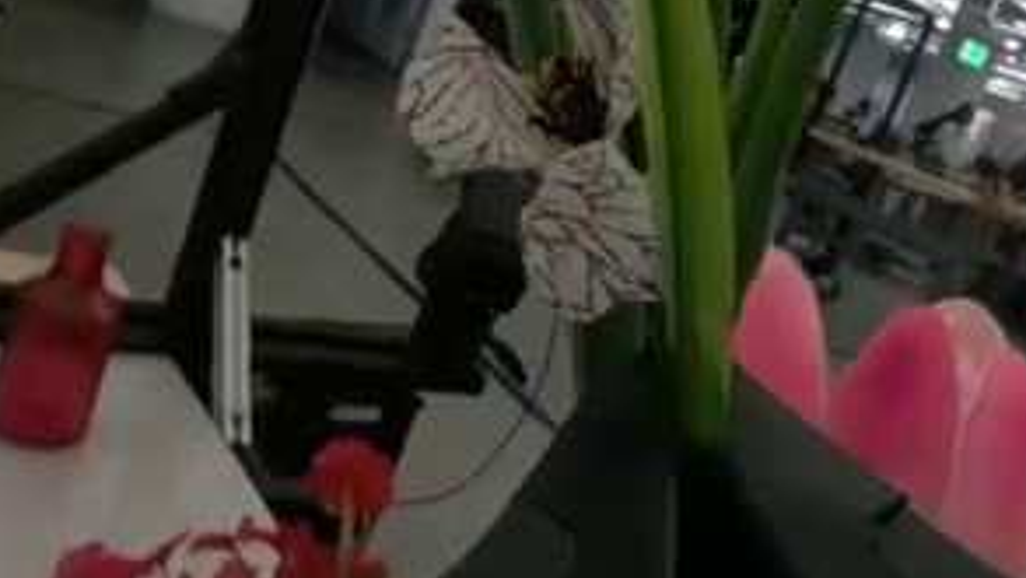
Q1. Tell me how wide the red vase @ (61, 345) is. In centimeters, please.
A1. 5.6 centimeters.

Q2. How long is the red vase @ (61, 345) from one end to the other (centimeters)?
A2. 13.3 centimeters.

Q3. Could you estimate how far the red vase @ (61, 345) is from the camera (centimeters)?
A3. 65.4 centimeters.

